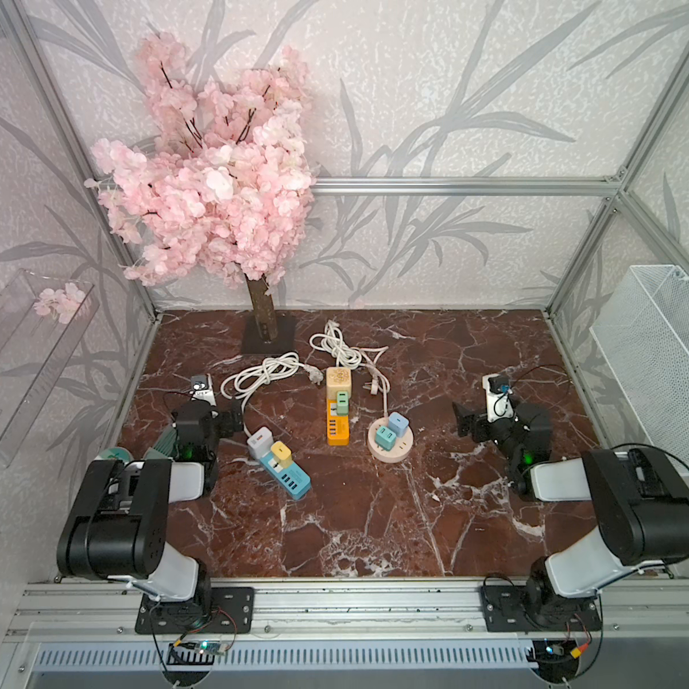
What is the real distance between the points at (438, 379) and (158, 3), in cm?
94.5
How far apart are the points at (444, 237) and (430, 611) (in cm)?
83.7
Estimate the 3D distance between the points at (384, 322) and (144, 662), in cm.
89.9
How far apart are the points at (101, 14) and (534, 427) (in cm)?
103.1
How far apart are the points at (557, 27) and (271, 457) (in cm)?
97.5
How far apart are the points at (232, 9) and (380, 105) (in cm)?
31.1
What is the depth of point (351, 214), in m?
1.045
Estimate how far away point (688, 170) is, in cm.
80.9
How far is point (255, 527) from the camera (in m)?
0.849
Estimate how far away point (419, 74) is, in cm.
81.1
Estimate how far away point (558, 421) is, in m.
1.003
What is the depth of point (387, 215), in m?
1.047
